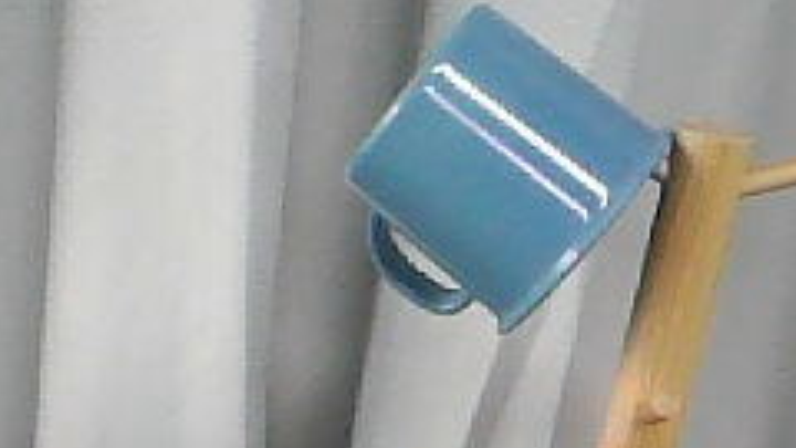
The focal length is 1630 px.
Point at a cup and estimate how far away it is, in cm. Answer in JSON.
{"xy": [502, 164], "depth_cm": 44.2}
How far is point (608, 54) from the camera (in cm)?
57.3
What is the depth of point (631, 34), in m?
0.572
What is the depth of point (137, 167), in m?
0.625
